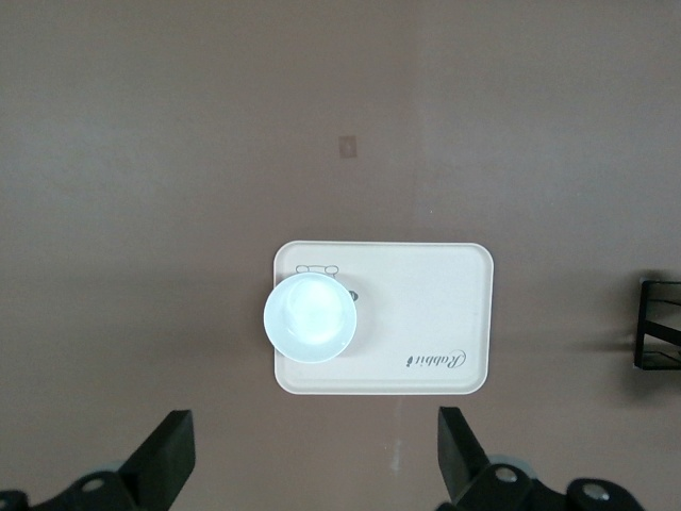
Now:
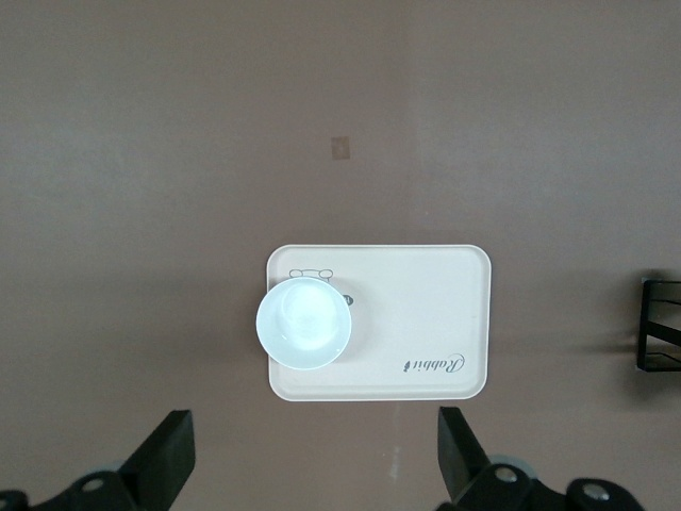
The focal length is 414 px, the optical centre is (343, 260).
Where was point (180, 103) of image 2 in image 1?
[191, 101]
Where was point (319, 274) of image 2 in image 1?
[325, 270]
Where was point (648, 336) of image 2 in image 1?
[646, 335]
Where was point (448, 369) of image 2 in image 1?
[450, 365]
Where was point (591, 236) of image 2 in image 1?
[591, 237]
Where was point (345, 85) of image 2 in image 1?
[353, 85]
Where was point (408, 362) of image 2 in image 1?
[410, 357]
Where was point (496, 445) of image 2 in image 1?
[496, 440]
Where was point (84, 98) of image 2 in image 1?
[97, 94]
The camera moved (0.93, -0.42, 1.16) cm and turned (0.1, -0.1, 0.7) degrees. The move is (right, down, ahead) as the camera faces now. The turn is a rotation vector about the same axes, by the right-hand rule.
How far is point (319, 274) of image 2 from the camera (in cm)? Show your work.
In image 1: (325, 270)
Lens distortion: small
With the camera's turn undone = (325, 270) rotated by (-0.1, 0.1, -0.7) degrees = (326, 271)
Disparity in x = 326 − 319 = 7 px, too small to triangulate
Depth ≈ 56.8 cm
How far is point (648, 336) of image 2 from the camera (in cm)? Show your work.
In image 1: (646, 335)
Lens distortion: small
With the camera's turn undone = (646, 335) rotated by (-0.1, 0.1, -0.7) degrees = (648, 332)
Disparity in y = 332 − 336 = -4 px, too small to triangulate
Depth ≈ 58.1 cm
